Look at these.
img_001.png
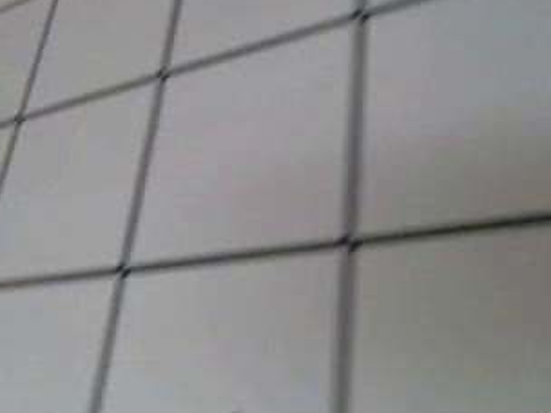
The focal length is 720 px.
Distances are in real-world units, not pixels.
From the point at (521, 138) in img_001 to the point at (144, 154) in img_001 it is 6.3 inches.
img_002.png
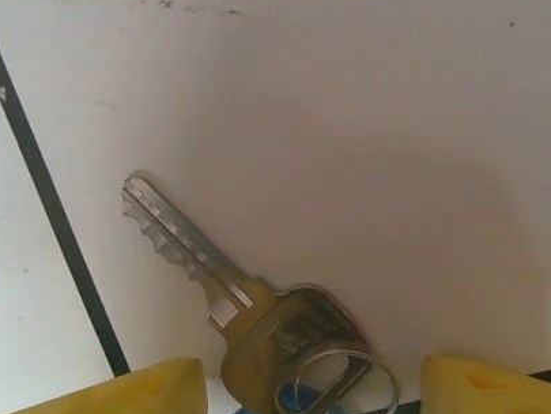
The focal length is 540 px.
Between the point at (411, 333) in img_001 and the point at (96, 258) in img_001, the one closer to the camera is the point at (411, 333) in img_001.
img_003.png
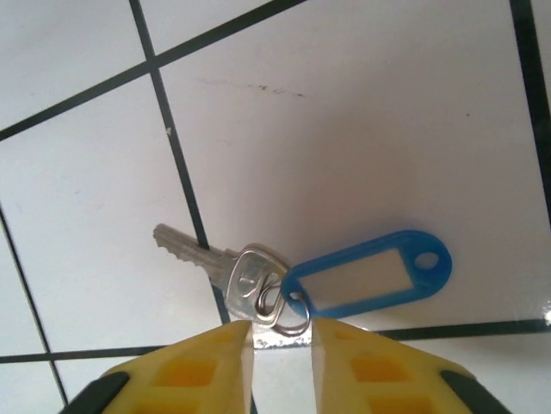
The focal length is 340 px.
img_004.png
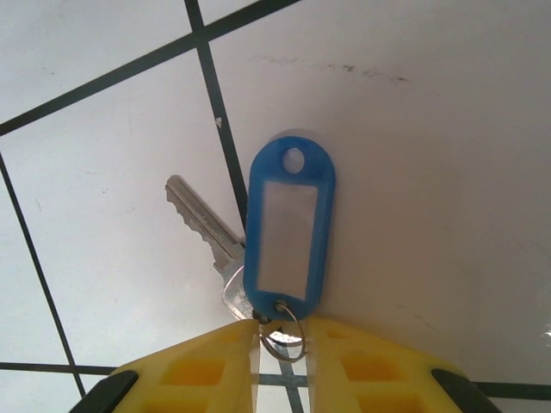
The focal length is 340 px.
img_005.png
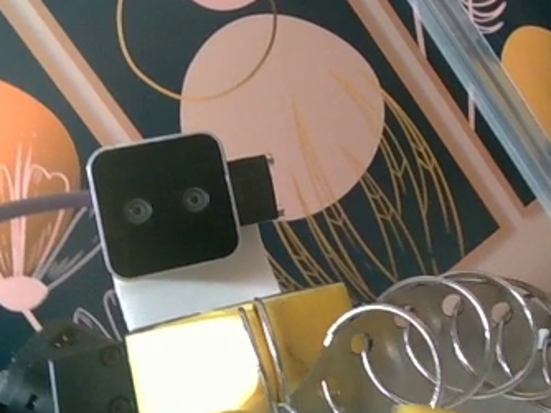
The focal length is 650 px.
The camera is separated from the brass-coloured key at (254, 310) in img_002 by 3.8 inches.
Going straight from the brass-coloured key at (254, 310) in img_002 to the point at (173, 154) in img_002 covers 1.2 inches.
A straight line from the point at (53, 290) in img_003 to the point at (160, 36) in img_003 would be 4.6 inches long.
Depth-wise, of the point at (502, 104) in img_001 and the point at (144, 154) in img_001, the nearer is the point at (502, 104) in img_001.
